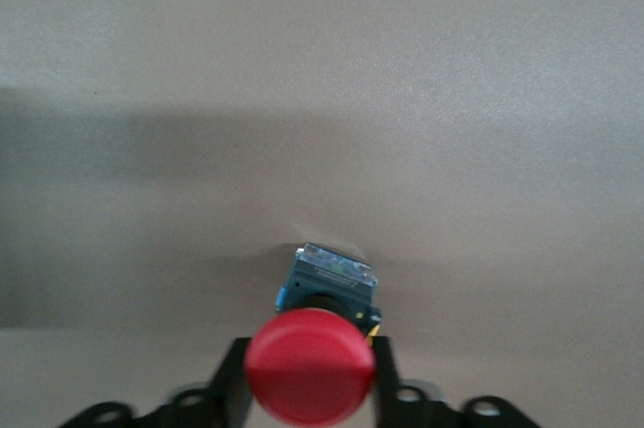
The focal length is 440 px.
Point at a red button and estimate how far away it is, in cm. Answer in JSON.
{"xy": [309, 360], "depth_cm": 13.1}
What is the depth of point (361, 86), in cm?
18.7
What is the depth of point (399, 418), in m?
0.105
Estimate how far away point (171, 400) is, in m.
0.116
